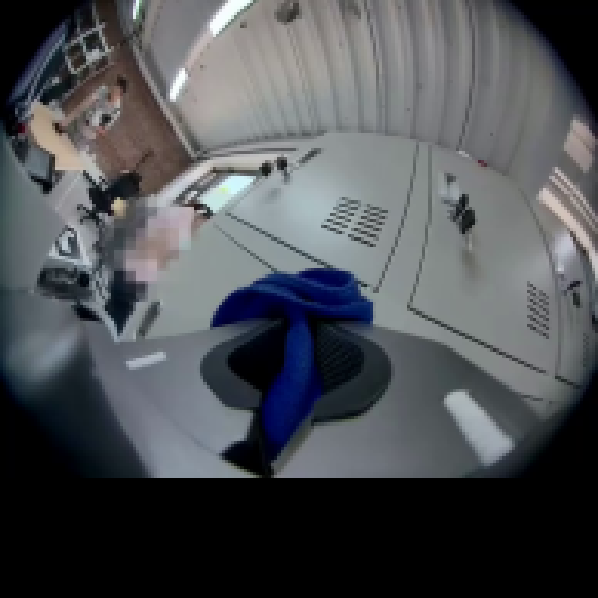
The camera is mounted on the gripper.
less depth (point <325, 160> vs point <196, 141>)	point <325, 160>
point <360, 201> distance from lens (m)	0.2
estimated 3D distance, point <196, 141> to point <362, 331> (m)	4.8
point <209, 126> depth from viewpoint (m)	2.2
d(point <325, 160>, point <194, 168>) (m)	3.9
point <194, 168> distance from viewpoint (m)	2.7
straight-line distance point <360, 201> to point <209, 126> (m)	3.7
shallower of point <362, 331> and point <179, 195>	point <362, 331>
